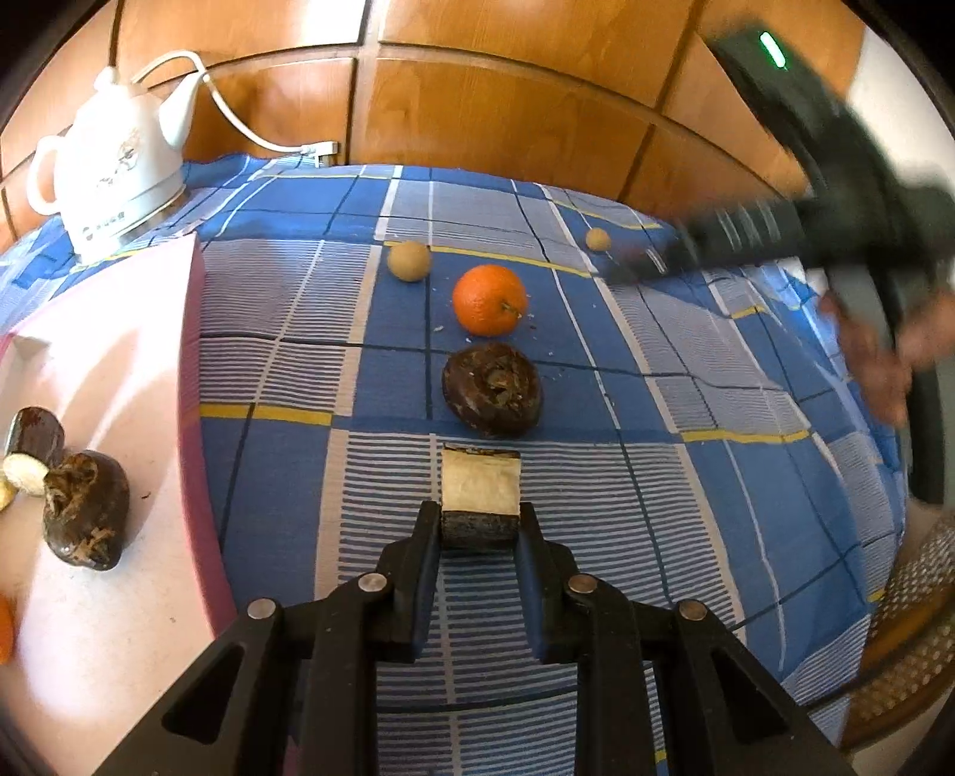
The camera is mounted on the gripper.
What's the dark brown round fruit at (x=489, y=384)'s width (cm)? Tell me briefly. About 4.1 cm, judging by the image.
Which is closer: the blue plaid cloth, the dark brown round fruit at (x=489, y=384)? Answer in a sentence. It's the dark brown round fruit.
